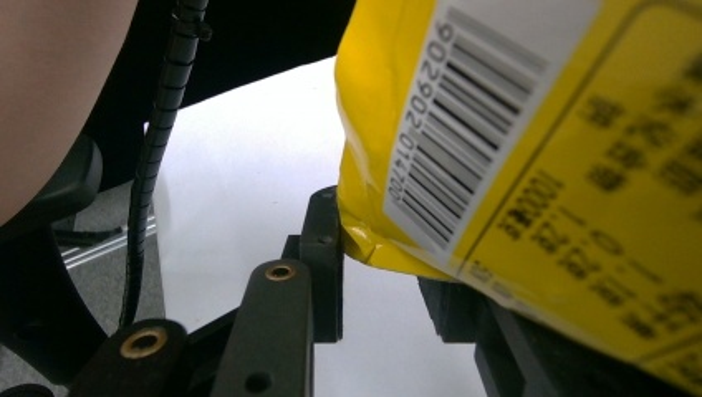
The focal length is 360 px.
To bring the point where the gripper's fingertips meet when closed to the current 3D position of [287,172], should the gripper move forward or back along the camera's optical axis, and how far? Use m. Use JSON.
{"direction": "forward", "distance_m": 0.184}

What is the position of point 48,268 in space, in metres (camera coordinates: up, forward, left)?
(-0.056, 0.283, 0.239)

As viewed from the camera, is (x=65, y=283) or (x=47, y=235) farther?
(x=65, y=283)

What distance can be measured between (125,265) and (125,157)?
0.33m

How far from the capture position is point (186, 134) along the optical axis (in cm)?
35.1

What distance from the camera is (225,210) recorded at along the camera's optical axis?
278mm

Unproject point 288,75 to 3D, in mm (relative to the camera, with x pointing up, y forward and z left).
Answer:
(135, 394, 67)

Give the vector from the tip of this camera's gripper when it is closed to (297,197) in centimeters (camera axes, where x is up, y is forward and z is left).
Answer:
(0.7, 16.4, 4.9)

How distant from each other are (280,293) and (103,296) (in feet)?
4.03

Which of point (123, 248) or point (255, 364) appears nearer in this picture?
point (255, 364)

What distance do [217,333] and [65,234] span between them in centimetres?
139.4

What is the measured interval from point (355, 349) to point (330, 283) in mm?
130

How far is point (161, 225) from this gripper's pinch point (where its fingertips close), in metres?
0.23

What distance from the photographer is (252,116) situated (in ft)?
1.16

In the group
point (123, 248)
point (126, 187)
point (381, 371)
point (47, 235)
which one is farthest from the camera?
point (126, 187)

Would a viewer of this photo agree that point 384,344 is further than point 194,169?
No

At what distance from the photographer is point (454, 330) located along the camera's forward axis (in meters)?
0.09

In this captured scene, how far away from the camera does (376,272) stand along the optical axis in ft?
0.74

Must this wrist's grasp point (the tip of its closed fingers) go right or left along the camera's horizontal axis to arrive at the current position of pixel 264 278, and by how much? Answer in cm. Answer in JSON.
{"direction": "left", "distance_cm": 2.6}

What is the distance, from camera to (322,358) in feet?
0.64

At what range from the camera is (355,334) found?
0.661 ft

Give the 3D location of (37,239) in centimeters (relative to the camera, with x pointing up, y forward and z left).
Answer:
(-3.0, 26.4, 23.1)

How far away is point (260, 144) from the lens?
32.5cm

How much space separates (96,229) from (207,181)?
1.16m

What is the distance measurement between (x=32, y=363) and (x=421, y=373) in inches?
14.34

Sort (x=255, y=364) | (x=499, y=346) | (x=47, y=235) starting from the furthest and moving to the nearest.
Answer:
(x=47, y=235)
(x=499, y=346)
(x=255, y=364)

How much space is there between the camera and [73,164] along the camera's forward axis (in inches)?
9.34
